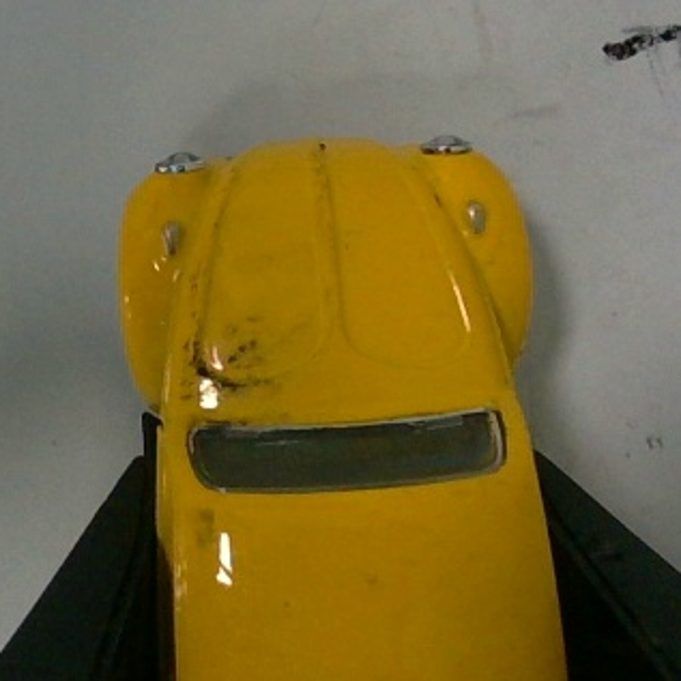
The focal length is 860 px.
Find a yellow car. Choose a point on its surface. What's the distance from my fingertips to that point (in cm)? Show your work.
Where the fingertips would meet: pixel (298, 477), depth ≈ 10.0 cm
Yellow car: pixel (327, 291), depth ≈ 8.8 cm
Ahead = object depth - fingertip depth = 8.8 - 10.0 = -1.2 cm
Right of the fingertips ≈ 0.2 cm
Down from the fingertips ≈ -2.2 cm
Distance = √(ahead² + right² + down²) = √((-1.2)² + 0.2² + (-2.2)²) = 2.5 cm
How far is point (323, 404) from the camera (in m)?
0.083
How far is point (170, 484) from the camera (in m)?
0.081
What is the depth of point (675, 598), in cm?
7.1
